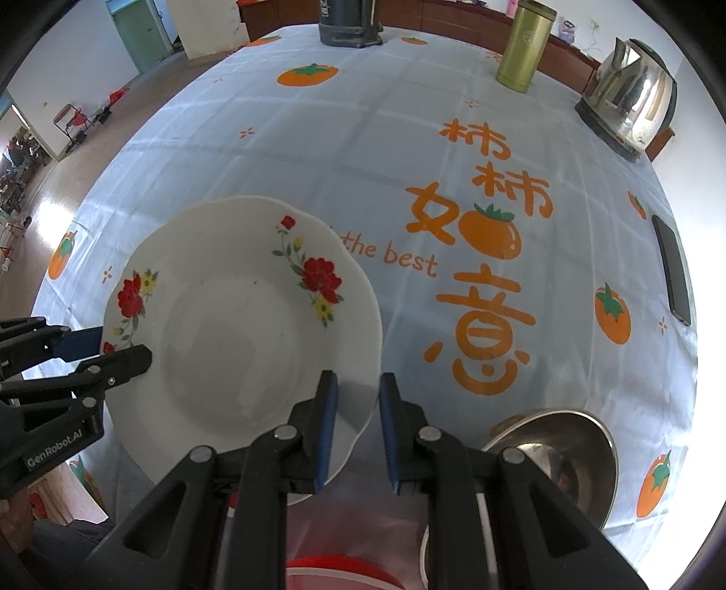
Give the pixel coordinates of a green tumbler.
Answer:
[521, 49]

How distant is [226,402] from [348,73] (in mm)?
422

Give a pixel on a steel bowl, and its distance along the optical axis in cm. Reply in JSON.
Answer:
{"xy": [558, 454], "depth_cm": 12.2}

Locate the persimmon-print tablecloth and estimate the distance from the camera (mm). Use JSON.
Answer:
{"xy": [317, 150], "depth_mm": 233}

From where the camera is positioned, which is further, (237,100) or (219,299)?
(237,100)

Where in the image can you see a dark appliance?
[349, 22]

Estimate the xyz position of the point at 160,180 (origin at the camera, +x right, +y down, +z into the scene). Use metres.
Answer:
(-0.226, -0.151, 0.239)

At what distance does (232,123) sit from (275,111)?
57 millimetres

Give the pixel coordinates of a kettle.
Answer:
(630, 108)

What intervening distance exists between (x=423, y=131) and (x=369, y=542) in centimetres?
36.0

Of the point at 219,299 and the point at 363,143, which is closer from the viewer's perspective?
the point at 219,299

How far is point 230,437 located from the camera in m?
0.14

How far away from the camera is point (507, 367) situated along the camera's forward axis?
6.60 inches

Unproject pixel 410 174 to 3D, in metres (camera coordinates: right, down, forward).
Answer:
(0.048, -0.120, 0.220)

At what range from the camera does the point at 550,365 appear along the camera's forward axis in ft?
0.55

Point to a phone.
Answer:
[673, 272]

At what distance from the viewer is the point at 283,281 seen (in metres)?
0.15

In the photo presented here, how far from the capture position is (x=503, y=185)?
21.6 cm

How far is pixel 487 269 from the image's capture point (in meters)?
0.19

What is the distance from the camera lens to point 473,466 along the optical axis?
6.6 centimetres

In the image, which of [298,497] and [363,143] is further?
[363,143]

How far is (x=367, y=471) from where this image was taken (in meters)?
0.15

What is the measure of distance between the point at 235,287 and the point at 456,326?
14.4 cm
